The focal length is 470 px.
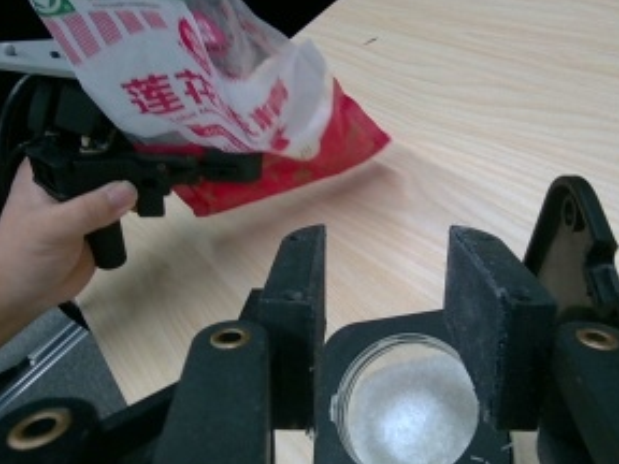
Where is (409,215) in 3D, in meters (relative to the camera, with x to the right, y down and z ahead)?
(0.072, -0.012, 0.332)

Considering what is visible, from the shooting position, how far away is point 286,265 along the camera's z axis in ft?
0.287

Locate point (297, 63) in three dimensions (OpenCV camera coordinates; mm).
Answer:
(-6, -92, 255)

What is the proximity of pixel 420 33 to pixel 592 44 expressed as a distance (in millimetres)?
161

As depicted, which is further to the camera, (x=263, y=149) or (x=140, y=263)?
(x=140, y=263)

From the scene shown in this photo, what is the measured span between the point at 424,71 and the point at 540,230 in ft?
1.039

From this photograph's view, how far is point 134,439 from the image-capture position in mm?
67

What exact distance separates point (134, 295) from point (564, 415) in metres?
0.381

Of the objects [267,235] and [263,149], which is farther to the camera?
[267,235]

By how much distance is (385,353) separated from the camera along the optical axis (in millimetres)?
197

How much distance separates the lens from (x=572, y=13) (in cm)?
38.4

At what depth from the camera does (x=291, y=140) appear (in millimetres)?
278

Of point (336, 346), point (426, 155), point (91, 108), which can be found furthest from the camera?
point (426, 155)

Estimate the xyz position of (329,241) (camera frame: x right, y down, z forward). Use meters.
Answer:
(0.016, 0.007, 0.349)

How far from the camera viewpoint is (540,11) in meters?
0.402

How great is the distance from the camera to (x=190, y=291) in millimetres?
377

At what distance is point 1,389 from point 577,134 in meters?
1.464

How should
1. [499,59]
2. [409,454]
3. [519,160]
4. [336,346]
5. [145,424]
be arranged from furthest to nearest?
[499,59] > [519,160] > [336,346] > [409,454] > [145,424]

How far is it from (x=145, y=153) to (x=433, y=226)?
19.2 cm

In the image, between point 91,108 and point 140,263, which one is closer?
point 91,108

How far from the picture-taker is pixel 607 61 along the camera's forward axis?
13.33 inches

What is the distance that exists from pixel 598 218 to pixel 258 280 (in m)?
0.274

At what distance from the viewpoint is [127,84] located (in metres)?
0.244
